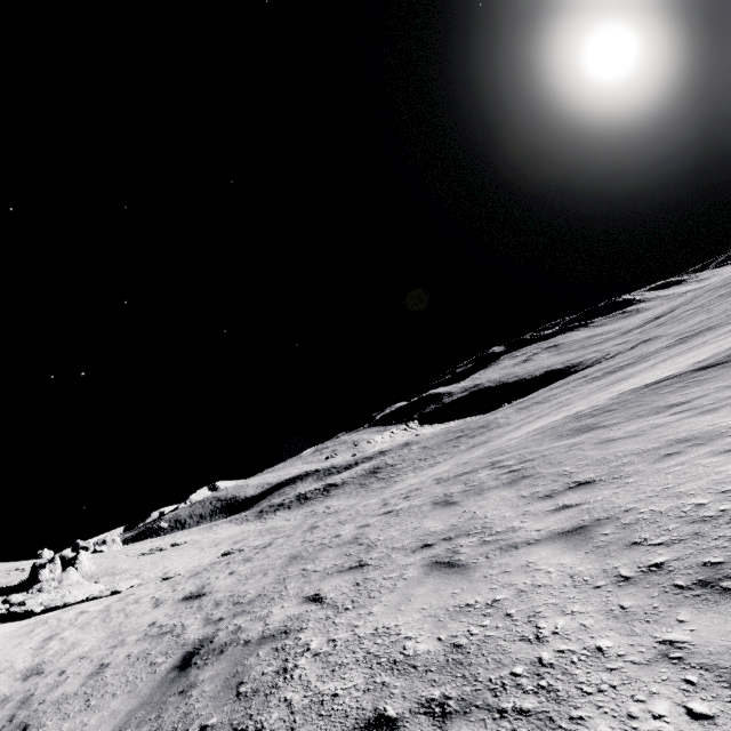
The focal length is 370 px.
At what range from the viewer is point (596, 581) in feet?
9.75

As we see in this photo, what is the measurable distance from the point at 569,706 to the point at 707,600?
112 cm

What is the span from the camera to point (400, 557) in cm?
616

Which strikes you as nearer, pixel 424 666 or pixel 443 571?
pixel 424 666

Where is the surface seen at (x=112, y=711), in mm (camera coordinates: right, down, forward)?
(-3347, 4571, 4836)

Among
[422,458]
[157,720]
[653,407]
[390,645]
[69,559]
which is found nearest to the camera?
[390,645]

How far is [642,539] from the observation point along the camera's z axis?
3283 mm

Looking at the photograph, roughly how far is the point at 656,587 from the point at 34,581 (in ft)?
161

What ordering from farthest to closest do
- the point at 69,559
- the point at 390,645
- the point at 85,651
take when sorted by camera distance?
the point at 69,559, the point at 85,651, the point at 390,645

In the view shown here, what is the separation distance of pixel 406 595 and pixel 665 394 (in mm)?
12302

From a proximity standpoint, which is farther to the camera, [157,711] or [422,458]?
[422,458]

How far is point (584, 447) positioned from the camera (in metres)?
8.88

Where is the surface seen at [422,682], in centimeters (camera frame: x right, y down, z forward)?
(39, 221, 254)

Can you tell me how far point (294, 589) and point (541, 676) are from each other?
567 centimetres

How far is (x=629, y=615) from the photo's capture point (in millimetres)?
2396

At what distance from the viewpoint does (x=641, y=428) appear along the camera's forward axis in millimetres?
8477

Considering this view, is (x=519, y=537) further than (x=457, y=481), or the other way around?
(x=457, y=481)

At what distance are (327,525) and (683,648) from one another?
42.8 feet

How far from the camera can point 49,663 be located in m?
7.77

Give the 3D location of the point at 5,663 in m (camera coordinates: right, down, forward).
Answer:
(-8.16, 6.74, 8.28)

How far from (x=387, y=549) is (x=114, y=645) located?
6.05 m

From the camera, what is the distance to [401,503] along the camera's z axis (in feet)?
38.4

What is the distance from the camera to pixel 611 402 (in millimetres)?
15727
